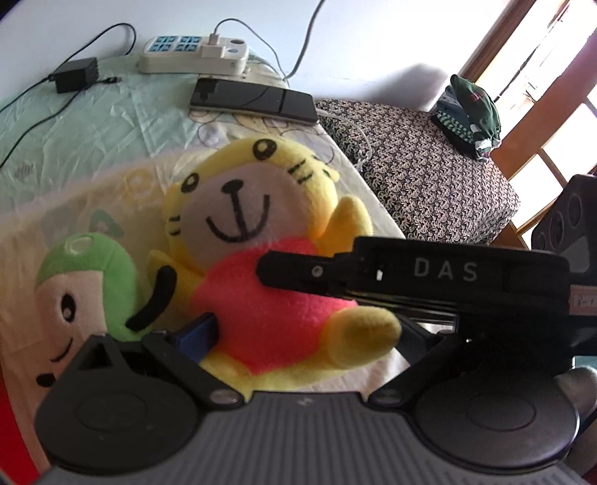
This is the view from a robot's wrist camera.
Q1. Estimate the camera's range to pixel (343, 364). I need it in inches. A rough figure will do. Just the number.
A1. 5

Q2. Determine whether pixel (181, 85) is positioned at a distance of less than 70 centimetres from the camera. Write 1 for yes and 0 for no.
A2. 1

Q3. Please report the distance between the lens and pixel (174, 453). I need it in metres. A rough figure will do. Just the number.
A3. 0.04

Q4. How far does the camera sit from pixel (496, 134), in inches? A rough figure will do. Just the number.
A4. 30

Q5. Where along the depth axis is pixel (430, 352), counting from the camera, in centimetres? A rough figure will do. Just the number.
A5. 8

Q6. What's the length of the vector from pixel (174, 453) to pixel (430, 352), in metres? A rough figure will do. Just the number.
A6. 0.08

